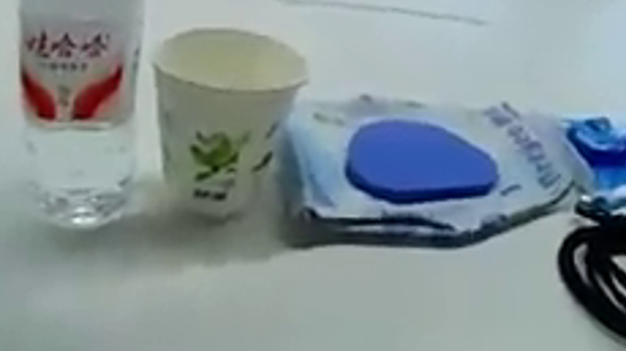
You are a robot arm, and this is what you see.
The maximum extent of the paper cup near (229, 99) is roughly 9 centimetres.
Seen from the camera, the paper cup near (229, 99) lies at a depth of 23 centimetres.
